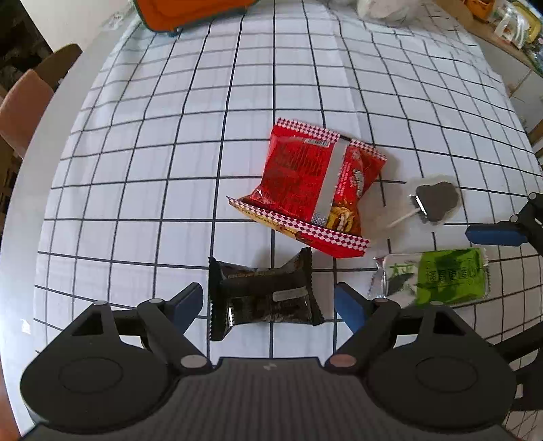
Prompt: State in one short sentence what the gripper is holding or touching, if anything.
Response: The gripper's open jaws are on either side of a dark brown packet, and it doesn't appear to be held yet.

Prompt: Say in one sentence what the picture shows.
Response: The picture shows a black two-jawed gripper above a grid-patterned tabletop with several small packets in different colours on it.

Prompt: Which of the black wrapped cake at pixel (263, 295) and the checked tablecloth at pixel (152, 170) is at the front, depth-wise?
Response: the black wrapped cake

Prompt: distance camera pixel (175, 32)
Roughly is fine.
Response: 283 millimetres

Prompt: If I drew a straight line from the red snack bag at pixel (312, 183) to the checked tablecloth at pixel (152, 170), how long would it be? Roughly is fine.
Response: 149 millimetres

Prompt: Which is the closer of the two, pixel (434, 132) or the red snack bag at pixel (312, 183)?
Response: the red snack bag at pixel (312, 183)

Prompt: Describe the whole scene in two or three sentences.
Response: A black gripper reaches over a table covered with a white cloth with a dark grid pattern. A dark brown packet lies between its jaws, with a larger red packet just beyond it and a green and silver packet to the right. Part of another black device shows at the right edge, and some orange items are partly visible along the top.

